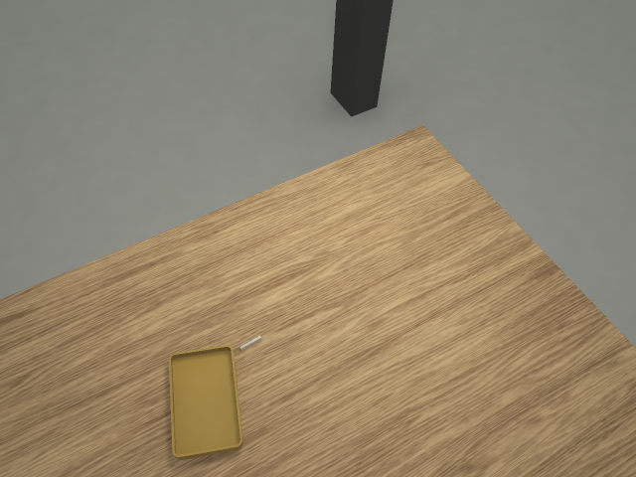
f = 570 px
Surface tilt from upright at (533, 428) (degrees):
90
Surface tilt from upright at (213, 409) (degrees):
90
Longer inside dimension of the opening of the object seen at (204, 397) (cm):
14.7
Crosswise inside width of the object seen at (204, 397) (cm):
8.9
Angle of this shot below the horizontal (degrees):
55
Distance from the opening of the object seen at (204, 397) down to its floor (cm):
1.3
